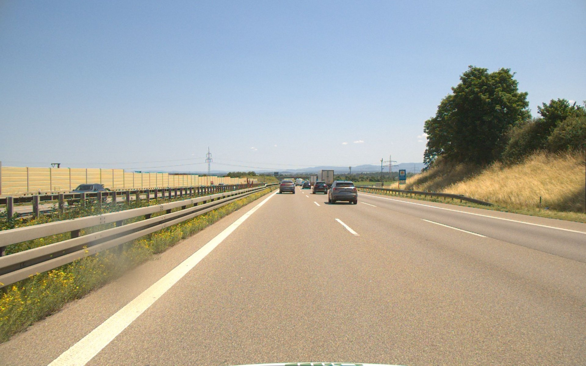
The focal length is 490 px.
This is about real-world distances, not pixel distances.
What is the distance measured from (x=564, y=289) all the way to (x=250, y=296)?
180 inches

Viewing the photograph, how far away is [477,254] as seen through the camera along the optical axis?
10573mm

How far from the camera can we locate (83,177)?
218 ft

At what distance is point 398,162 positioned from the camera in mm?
60138

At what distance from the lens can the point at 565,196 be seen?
96.1 ft

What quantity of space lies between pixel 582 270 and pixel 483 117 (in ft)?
155

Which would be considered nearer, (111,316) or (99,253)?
(111,316)

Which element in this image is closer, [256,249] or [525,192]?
[256,249]

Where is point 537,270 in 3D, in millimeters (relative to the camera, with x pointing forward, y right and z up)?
(8711, 4244, -1530)

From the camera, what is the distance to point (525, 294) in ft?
22.4

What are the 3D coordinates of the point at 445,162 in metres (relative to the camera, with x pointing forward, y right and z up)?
(72.42, 21.72, 2.49)

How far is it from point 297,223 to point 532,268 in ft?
32.7

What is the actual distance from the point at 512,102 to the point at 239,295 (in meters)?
53.0

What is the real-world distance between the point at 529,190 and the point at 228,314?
106 feet

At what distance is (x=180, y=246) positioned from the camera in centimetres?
1128

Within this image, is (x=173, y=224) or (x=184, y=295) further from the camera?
(x=173, y=224)

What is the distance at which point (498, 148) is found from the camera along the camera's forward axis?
173 feet

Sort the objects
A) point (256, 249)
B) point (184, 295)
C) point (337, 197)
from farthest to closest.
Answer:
point (337, 197) > point (256, 249) > point (184, 295)

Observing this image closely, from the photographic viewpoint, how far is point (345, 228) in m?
16.0

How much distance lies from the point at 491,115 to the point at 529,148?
645cm

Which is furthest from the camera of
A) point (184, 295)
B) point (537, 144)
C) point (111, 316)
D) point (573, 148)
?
point (537, 144)

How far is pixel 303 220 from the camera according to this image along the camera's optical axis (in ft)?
61.8

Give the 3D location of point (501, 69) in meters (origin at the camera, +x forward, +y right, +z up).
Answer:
(55.11, 22.78, 11.80)
